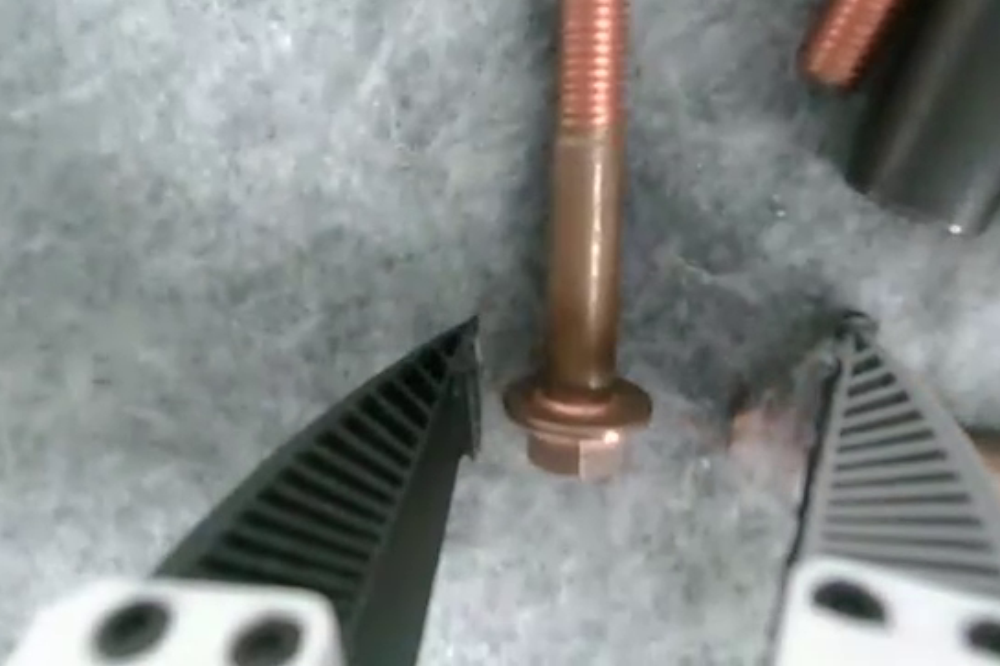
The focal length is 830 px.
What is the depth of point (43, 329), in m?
0.13
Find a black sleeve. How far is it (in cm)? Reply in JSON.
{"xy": [956, 99], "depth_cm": 9.3}
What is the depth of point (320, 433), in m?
0.10
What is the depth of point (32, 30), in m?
0.11
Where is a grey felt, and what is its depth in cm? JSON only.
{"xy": [206, 65], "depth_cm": 11.3}
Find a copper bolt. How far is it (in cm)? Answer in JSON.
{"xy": [588, 155], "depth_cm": 10.4}
